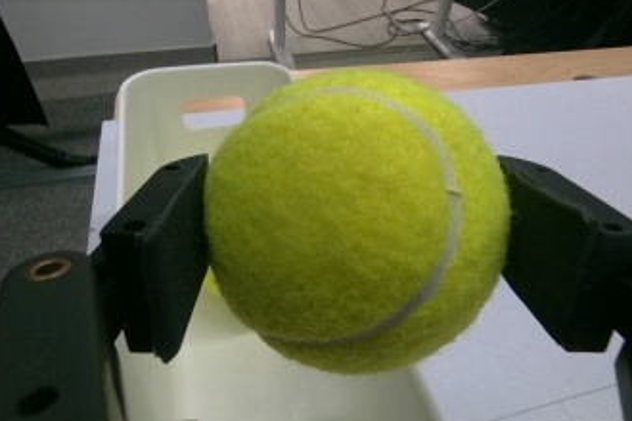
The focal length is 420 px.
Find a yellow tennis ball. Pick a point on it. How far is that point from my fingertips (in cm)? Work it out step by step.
Where the fingertips would meet: at (341, 202), depth ≈ 10.8 cm
Yellow tennis ball: at (353, 215), depth ≈ 7.9 cm
Forward = object depth - fingertip depth = 7.9 - 10.8 = -2.9 cm
Right of the fingertips ≈ 0.1 cm
Down from the fingertips ≈ 0.4 cm
Total distance = sqrt(forward^2 + right^2 + down^2) = sqrt((-2.9)^2 + 0.1^2 + 0.4^2) = 2.9 cm
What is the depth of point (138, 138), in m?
0.24
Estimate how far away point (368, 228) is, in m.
0.08
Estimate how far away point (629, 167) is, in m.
0.37
